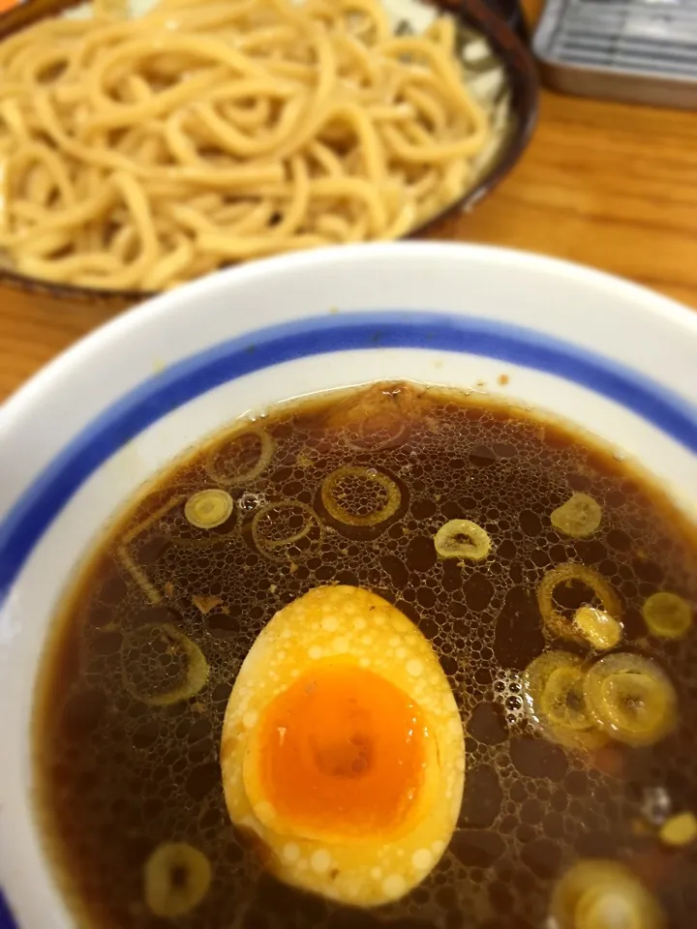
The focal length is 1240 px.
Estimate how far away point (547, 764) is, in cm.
20.3
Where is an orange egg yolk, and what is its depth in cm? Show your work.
Pixel: (342, 753)
Edges: (328, 664), (355, 836)
Size in pixels = sqrt((355 - 328)**2 + (836 - 664)**2) = 174 px
True size ~ 2.8 cm
Depth = focal length * true size / size in pixels = 1240 * 2.8 / 174 = 20.0 cm
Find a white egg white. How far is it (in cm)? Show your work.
Pixel: (383, 658)
Edges: (328, 588), (366, 905)
Size in pixels = sqrt((366 - 328)**2 + (905 - 588)**2) = 319 px
True size ~ 5.3 cm
Depth = focal length * true size / size in pixels = 1240 * 5.3 / 319 = 20.6 cm
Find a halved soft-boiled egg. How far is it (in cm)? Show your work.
Pixel: (346, 749)
Edges: (325, 589), (363, 906)
Size in pixels = sqrt((363 - 325)**2 + (906 - 589)**2) = 319 px
True size ~ 5.1 cm
Depth = focal length * true size / size in pixels = 1240 * 5.1 / 319 = 19.8 cm
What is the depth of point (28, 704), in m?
0.203
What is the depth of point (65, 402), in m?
0.197
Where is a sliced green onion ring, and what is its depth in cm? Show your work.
Pixel: (560, 701)
Edges: (539, 655), (582, 747)
Size in pixels = sqrt((582 - 539)**2 + (747 - 655)**2) = 102 px
True size ~ 1.7 cm
Depth = focal length * true size / size in pixels = 1240 * 1.7 / 102 = 20.7 cm
